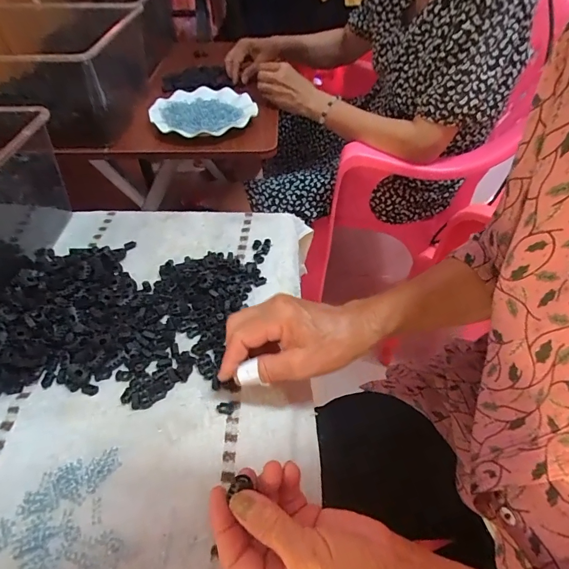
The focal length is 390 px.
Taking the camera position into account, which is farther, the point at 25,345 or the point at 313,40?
the point at 313,40

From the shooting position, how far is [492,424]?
30.2cm

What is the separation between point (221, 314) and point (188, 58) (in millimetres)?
728

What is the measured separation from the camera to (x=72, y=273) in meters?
0.448

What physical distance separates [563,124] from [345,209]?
598 millimetres

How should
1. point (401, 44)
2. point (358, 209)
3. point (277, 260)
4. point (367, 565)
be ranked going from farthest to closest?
point (358, 209) → point (401, 44) → point (277, 260) → point (367, 565)

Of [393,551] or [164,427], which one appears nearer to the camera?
[393,551]

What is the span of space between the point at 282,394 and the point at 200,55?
0.875 m

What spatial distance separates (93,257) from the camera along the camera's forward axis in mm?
482

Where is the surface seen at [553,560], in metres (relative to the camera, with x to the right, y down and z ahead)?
(0.186, 0.190, 0.267)

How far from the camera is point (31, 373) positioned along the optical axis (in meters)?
0.380

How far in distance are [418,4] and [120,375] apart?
29.85 inches

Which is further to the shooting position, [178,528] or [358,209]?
[358,209]

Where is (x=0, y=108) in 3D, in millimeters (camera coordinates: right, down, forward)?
(-357, -221, 487)

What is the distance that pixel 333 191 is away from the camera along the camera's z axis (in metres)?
0.796

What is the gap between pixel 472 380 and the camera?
40.7 centimetres

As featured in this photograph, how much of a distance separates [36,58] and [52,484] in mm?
532

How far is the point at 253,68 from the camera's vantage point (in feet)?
2.625

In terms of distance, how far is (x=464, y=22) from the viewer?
567 mm

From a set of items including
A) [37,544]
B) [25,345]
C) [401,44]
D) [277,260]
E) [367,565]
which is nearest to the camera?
[367,565]

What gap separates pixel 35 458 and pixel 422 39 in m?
0.778

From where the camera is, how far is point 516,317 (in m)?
0.282

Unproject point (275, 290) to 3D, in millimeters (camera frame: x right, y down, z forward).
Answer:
(-11, 7, 470)
